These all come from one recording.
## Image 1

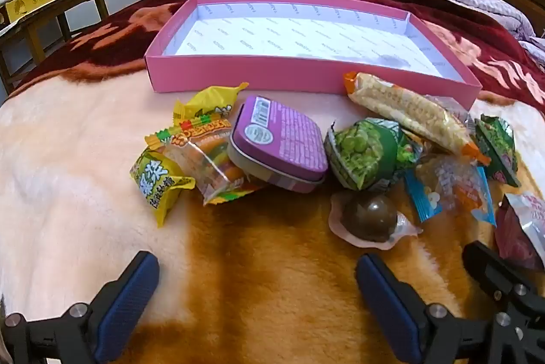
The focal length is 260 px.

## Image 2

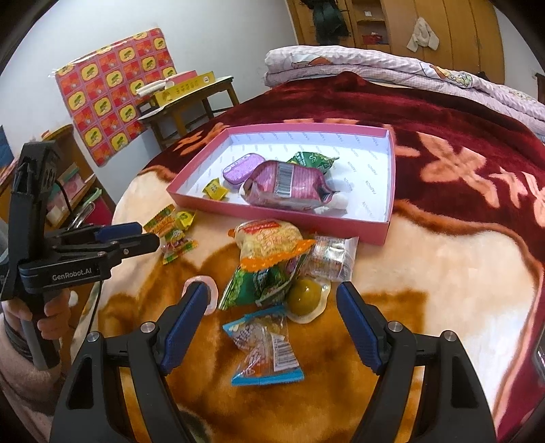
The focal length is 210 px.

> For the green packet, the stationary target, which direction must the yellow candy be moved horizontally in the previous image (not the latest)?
right
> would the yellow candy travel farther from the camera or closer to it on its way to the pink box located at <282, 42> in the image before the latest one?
farther
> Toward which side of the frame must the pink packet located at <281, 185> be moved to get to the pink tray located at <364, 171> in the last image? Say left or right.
right
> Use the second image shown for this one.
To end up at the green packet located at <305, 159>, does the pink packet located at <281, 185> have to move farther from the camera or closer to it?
farther
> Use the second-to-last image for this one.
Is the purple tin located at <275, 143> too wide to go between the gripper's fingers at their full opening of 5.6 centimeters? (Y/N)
N
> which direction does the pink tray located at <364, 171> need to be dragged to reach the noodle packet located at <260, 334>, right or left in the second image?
left
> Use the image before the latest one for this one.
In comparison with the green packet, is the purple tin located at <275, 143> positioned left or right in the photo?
left
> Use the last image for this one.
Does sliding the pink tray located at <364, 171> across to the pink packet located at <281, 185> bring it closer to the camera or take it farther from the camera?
closer
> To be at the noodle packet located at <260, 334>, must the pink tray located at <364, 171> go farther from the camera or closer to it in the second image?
closer
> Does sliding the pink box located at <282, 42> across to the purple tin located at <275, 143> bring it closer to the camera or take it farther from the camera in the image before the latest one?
closer
